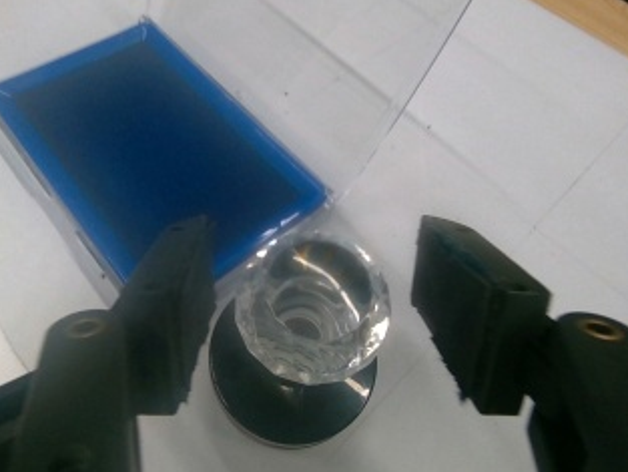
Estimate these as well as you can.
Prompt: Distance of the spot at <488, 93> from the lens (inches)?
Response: 9.5

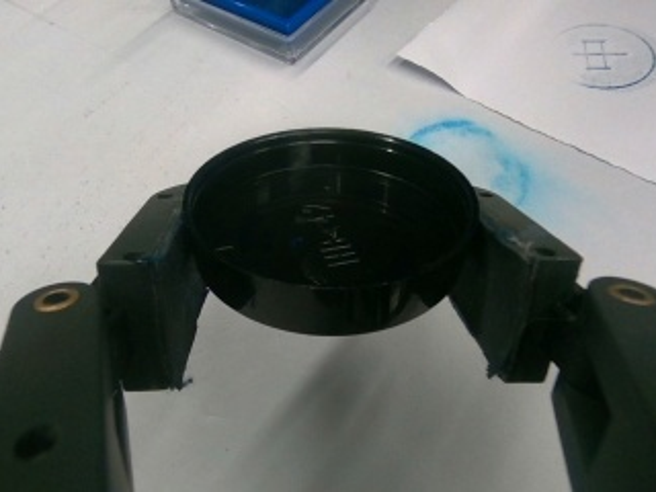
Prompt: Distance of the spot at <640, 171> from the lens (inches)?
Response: 6.3

